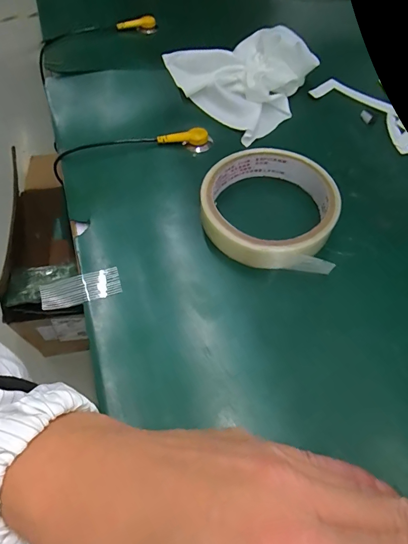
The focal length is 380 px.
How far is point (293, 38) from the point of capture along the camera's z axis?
311 mm

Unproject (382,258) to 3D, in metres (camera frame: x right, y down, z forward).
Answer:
(0.119, -0.009, 0.250)

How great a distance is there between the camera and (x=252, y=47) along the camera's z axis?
0.339 meters

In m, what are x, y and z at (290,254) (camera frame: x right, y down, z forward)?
(0.054, -0.011, 0.236)

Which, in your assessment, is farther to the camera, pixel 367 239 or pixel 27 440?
pixel 367 239

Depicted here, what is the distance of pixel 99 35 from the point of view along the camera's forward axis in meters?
0.392

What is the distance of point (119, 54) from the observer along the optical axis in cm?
43.1

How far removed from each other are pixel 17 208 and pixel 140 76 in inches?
27.09

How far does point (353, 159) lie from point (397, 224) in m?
0.070

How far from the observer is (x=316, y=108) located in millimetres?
334

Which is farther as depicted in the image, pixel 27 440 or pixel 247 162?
pixel 247 162

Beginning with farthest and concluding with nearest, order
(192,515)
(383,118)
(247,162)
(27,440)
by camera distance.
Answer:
(383,118) → (247,162) → (27,440) → (192,515)

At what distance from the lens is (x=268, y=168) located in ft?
0.923

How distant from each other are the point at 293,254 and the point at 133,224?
0.366ft

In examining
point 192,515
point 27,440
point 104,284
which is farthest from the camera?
point 104,284

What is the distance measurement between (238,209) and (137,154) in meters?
0.090

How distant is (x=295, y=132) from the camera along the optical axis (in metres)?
0.317

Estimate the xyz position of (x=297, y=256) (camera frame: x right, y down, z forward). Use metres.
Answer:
(0.059, -0.010, 0.236)

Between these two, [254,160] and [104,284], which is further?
[254,160]

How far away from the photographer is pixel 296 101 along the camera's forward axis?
0.333 metres

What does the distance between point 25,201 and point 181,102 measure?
0.720 meters

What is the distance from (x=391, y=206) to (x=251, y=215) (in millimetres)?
101

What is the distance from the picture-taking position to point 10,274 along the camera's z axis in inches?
28.83
